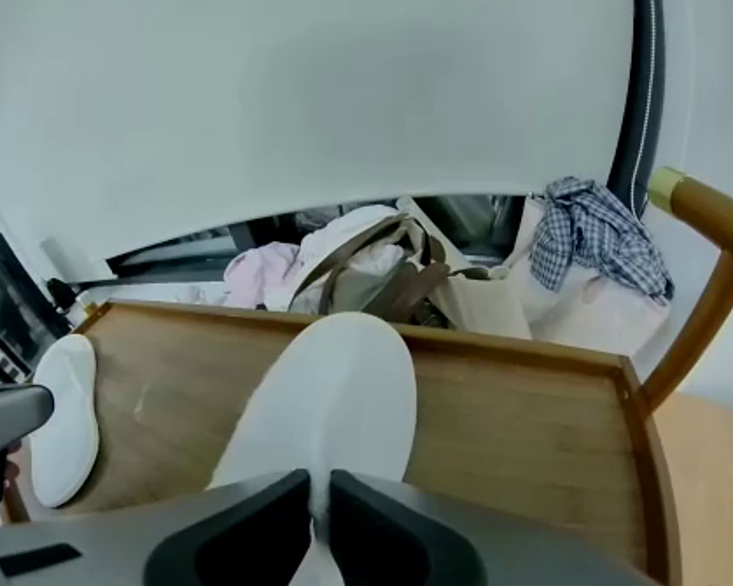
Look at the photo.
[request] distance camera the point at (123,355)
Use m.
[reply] It's roughly 0.22 m from the lens.
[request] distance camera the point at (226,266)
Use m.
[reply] It's roughly 0.90 m from the lens.
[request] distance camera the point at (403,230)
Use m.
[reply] It's roughly 0.47 m from the lens.
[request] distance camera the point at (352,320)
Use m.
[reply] It's roughly 0.17 m from the lens.
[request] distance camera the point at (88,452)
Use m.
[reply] It's roughly 0.11 m from the lens.
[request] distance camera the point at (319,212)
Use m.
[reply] It's roughly 0.89 m from the lens.
